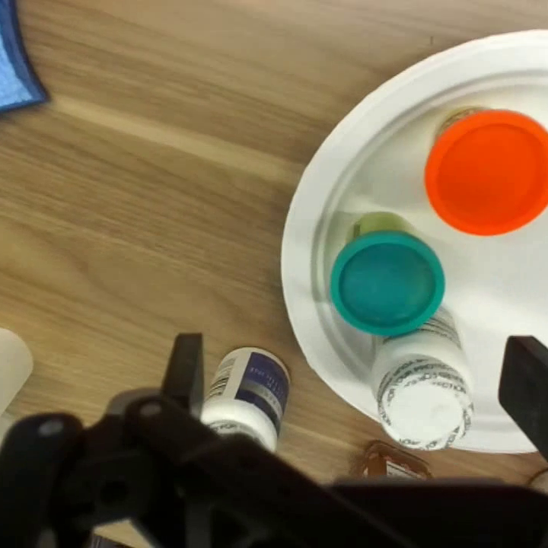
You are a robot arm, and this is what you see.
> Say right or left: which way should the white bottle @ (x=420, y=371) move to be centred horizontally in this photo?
left
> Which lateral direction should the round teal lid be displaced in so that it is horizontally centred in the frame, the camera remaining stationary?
left
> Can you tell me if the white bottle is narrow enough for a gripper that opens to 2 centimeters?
no
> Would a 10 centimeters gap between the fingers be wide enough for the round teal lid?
yes
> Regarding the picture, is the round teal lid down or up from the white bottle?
up
